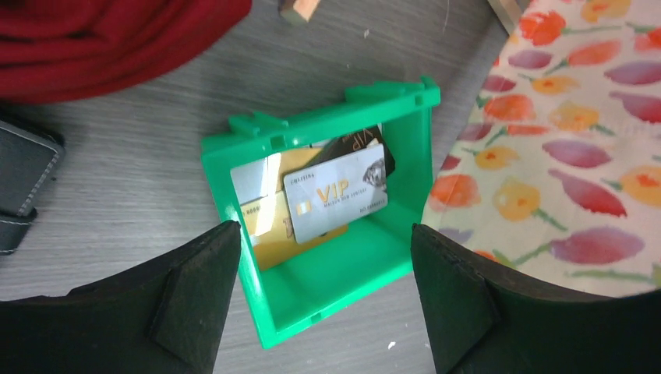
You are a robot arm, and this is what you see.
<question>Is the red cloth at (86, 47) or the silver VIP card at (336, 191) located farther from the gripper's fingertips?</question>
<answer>The red cloth.</answer>
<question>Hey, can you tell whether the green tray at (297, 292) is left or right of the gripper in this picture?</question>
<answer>Left.</answer>
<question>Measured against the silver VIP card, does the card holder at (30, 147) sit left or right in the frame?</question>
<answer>Left.</answer>
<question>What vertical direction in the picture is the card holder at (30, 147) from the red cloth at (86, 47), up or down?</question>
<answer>Down.</answer>
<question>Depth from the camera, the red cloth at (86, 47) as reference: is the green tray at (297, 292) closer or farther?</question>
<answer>Farther.</answer>
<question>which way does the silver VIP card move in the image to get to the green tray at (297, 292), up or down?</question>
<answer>Down.</answer>
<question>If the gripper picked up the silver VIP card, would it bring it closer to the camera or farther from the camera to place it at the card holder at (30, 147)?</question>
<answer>Closer.</answer>
